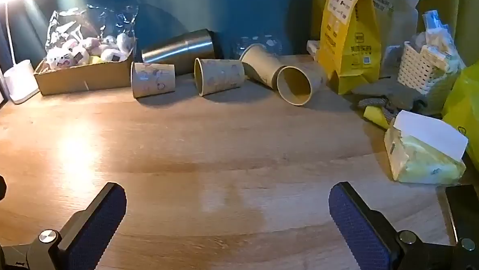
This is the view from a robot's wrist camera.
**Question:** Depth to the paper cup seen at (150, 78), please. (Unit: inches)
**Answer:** Its depth is about 17.6 in.

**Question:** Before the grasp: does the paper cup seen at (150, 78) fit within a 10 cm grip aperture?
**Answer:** yes

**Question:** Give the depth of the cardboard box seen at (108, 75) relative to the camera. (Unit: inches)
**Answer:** It's about 19.2 in away.

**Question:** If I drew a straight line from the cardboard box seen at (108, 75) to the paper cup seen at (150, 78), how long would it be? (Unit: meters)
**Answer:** Close to 0.123 m.

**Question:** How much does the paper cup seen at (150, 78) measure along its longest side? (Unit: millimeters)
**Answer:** That's around 85 mm.

